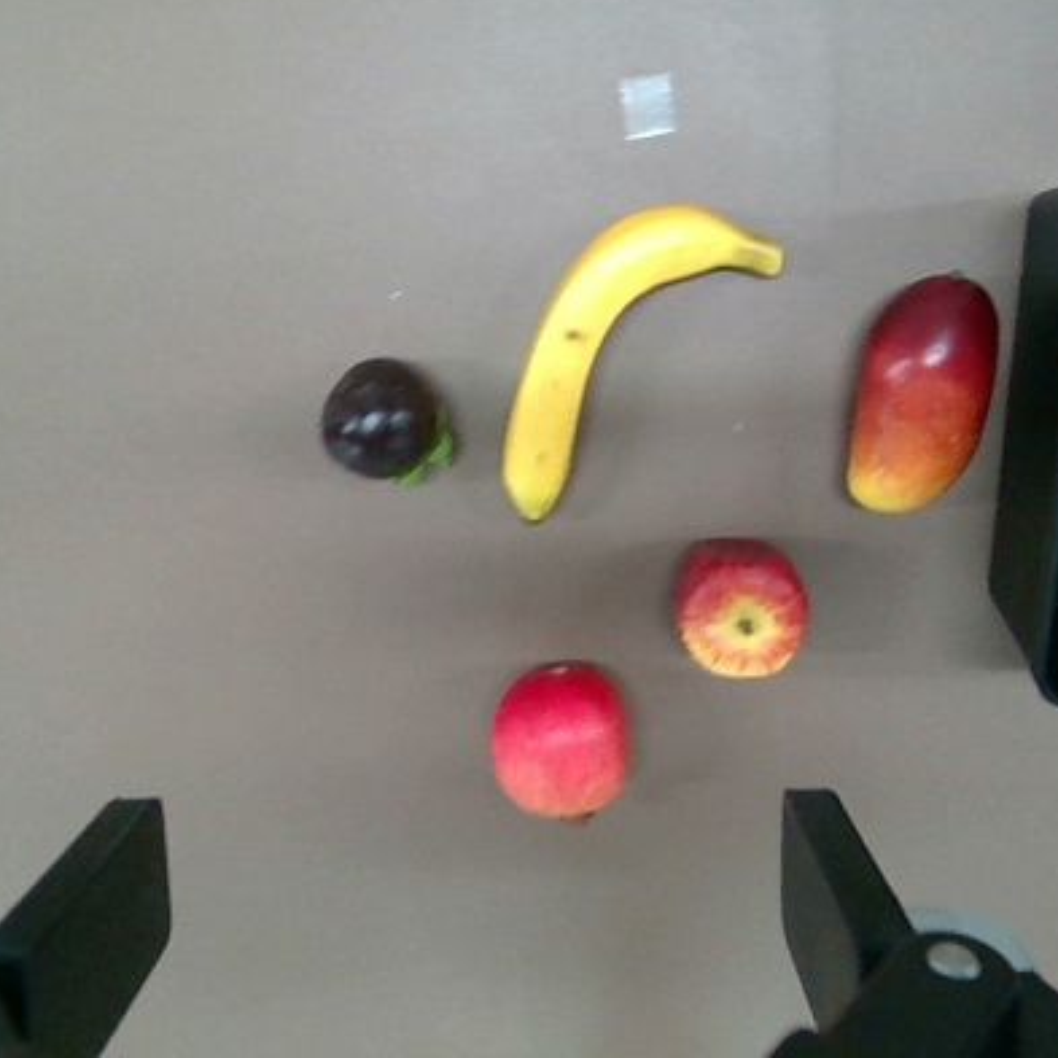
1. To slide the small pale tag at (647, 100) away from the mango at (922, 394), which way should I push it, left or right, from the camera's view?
Left
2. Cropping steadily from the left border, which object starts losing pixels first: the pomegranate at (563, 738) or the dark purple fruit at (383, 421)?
The dark purple fruit
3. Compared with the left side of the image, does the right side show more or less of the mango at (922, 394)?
More
